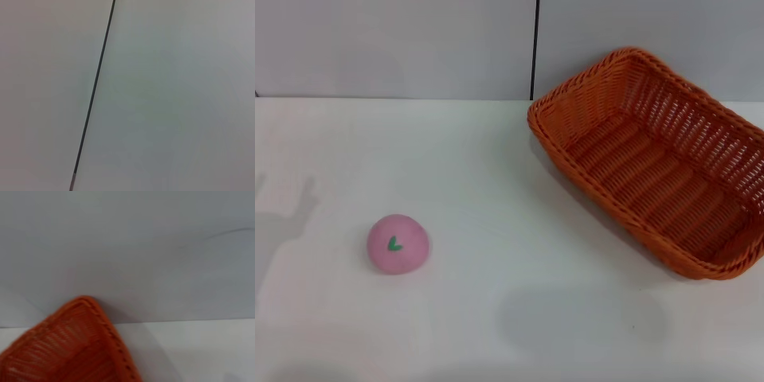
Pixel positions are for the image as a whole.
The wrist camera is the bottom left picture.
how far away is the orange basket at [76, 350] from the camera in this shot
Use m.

0.433m

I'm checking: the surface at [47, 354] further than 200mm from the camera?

yes

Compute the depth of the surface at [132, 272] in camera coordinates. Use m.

0.332m

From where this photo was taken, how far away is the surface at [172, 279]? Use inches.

13.2in

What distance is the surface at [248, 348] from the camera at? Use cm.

36.9cm

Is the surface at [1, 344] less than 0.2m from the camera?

no

